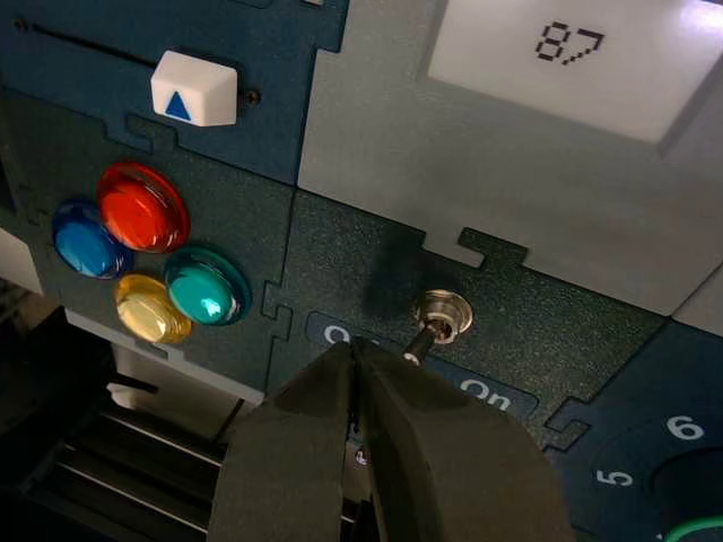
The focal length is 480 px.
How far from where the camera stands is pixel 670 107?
0.099 metres

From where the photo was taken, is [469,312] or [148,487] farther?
[148,487]

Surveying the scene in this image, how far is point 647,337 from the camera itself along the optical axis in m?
0.130

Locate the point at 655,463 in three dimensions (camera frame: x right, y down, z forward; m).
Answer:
(0.091, 0.060, 0.155)

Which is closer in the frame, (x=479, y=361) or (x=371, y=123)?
(x=371, y=123)

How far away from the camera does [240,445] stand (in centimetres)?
7.4

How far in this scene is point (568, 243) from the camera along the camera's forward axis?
121 mm

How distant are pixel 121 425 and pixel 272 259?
1.174ft

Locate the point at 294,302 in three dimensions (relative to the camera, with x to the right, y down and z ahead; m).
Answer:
(-0.023, 0.010, 0.161)

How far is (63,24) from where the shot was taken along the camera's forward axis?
124mm

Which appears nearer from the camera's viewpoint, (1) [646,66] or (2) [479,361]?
(1) [646,66]

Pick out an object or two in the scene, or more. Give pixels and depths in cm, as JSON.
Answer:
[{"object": "display", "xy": [569, 44], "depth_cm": 9.7}, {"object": "top switch", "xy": [443, 313], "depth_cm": 14.0}]

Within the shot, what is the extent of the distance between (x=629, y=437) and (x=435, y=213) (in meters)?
0.094

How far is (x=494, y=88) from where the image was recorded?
105mm

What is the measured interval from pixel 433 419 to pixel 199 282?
100 millimetres

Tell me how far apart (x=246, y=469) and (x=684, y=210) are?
104 millimetres

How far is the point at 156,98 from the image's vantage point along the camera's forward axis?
0.366 feet

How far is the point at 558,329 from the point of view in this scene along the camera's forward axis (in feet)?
0.448
